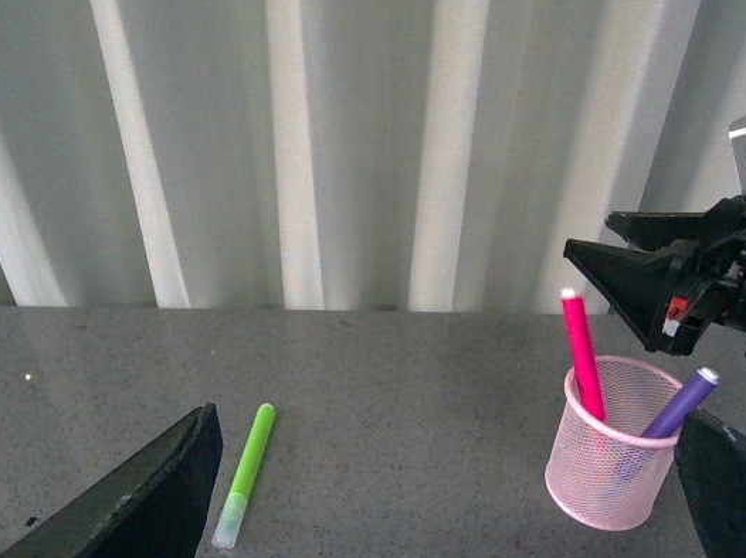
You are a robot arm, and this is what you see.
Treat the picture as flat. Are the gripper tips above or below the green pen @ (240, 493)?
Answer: Above.
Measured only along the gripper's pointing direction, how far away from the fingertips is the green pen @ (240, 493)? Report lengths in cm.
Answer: 21.2 centimetres.
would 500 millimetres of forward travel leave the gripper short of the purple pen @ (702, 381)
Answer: No.
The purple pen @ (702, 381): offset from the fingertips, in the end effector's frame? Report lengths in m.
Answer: 0.187 metres to the right, 0.146 metres down and 0.207 metres forward.
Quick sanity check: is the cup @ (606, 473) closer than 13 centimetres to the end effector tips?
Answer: No.
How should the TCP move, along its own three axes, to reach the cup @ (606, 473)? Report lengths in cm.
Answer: 13.5 centimetres to the right, 21.5 centimetres down and 19.6 centimetres forward.
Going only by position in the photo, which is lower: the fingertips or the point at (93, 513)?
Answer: The point at (93, 513).
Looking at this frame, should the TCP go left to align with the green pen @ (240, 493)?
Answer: Yes.
